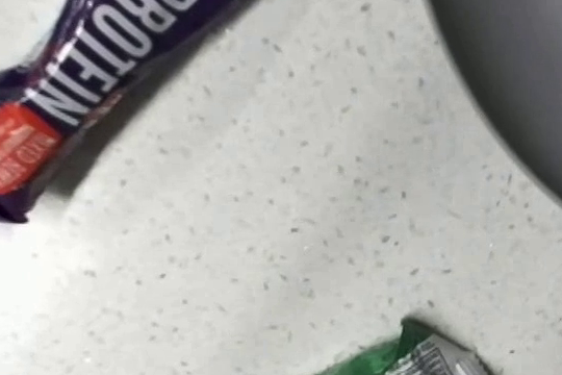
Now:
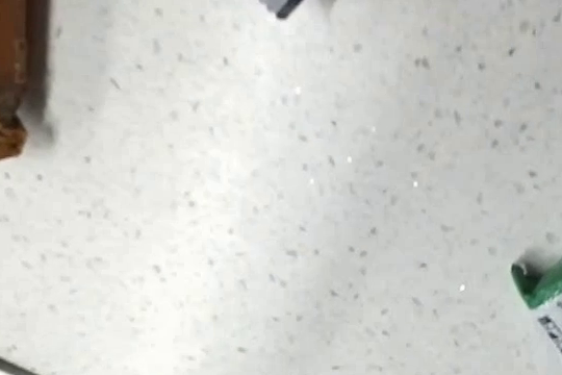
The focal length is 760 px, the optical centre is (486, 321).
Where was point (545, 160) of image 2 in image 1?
[194, 355]
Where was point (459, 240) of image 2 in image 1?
out of view
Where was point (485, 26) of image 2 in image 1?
[140, 255]
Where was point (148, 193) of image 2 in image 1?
out of view
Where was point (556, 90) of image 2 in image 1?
[199, 306]
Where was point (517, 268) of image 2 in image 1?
out of view
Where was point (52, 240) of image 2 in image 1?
out of view
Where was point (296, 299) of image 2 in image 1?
out of view
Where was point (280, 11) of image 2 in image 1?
out of view
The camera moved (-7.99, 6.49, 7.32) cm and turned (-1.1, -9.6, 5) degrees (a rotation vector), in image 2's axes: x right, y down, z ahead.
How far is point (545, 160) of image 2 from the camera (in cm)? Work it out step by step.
Same point in image 1: (194, 355)
Lens distortion: small
Corrected for the turn = (194, 355) rotated by (1.1, 9.6, -5) degrees = (336, 358)
Shift in x = 336 - 545 = -209 px
Pixels from centre = 336 - 486 = -150 px
Depth = (focal length × move right - pixels from centre × move ahead) / shift = (760 × (-7.99) - (-150) × 7.32) / (-209) = (-6072.4 - (-1098)) / (-209) = -4974.4 / (-209) = 23.8 cm
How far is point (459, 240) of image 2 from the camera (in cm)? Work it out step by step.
Same point in image 1: out of view, so can't triangulate
Estimated depth ≈ 25.4 cm
